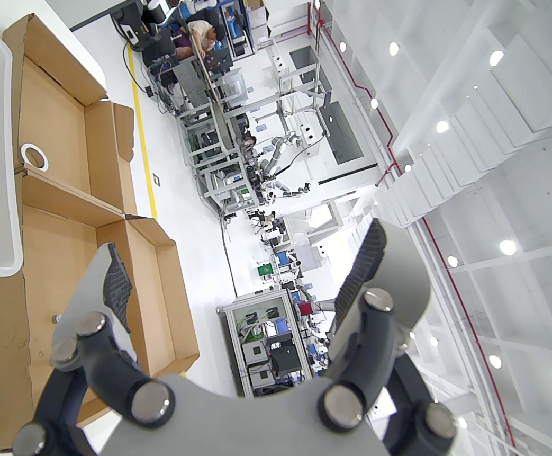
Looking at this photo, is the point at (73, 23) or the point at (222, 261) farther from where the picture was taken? point at (222, 261)
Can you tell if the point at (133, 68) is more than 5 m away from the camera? no
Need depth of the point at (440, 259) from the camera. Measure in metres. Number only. 5.16
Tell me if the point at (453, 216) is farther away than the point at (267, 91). no
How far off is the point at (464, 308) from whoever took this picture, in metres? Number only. 5.06
